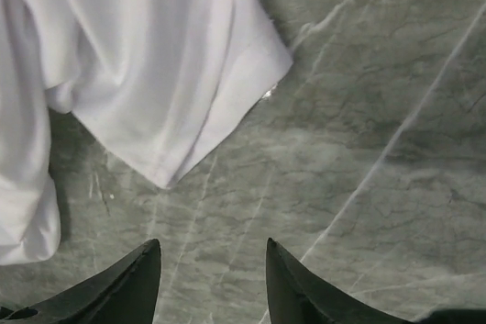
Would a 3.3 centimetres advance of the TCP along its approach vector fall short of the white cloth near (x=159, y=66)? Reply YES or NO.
YES
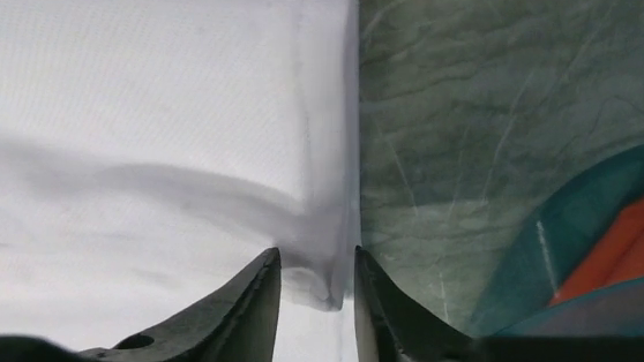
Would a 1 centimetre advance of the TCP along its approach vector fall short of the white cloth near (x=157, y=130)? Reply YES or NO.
YES
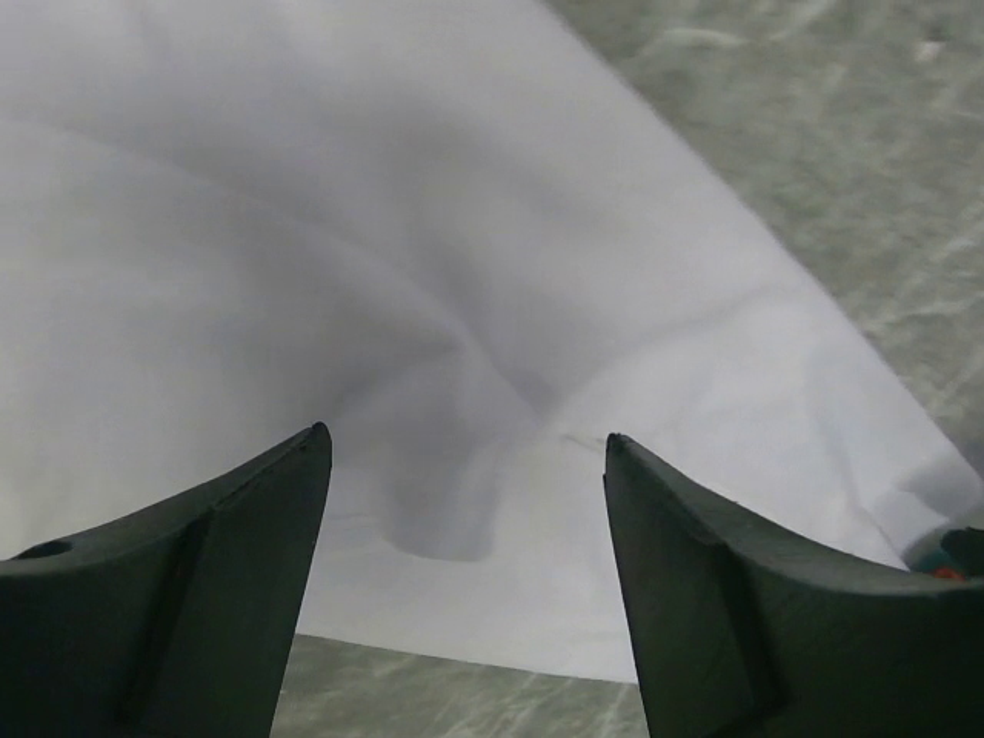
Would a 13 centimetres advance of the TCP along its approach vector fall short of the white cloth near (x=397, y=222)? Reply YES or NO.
NO
